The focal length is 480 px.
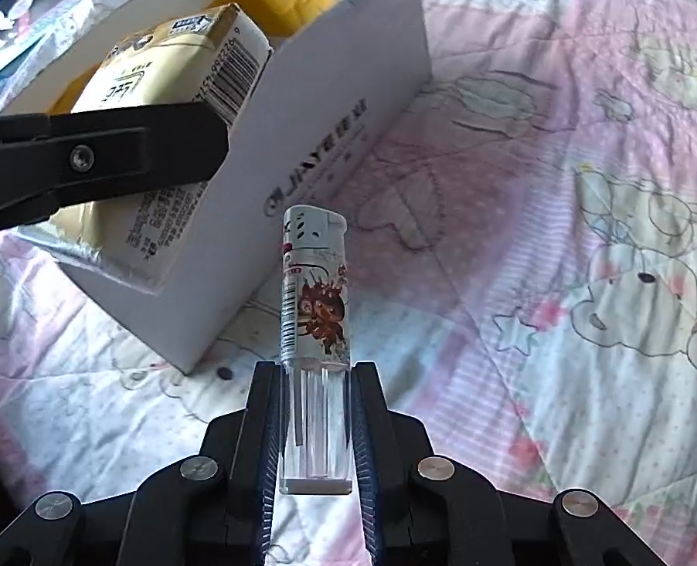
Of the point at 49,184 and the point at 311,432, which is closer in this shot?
the point at 49,184

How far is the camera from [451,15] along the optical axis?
42.5cm

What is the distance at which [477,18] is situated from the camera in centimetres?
41.3

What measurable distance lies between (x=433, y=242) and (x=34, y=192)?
0.247 metres

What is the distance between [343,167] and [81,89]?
0.795ft

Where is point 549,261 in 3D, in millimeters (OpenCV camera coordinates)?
(119, -11, 263)

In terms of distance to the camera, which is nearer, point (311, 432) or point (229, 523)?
point (229, 523)

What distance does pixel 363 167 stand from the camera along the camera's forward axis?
1.099 feet

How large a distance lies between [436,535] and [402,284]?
21.4 centimetres

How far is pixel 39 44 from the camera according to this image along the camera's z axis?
0.544 metres

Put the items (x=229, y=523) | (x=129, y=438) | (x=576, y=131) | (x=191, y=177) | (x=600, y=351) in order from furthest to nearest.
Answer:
(x=576, y=131) → (x=129, y=438) → (x=600, y=351) → (x=191, y=177) → (x=229, y=523)

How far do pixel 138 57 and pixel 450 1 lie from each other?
17.50 inches

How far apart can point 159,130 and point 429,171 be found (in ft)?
0.823

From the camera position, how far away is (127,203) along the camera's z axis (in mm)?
92

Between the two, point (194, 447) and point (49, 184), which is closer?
point (49, 184)

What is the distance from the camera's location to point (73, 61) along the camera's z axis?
12.63 inches

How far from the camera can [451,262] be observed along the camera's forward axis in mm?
277

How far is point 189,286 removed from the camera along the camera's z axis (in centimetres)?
24.8

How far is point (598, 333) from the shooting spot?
234 mm

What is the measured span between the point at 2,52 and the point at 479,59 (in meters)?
0.755

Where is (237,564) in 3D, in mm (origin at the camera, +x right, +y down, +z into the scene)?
(-16, 44, 63)

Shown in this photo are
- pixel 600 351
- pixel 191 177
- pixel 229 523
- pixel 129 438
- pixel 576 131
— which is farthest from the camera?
pixel 576 131

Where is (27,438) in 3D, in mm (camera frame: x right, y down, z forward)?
(-220, 113, 264)
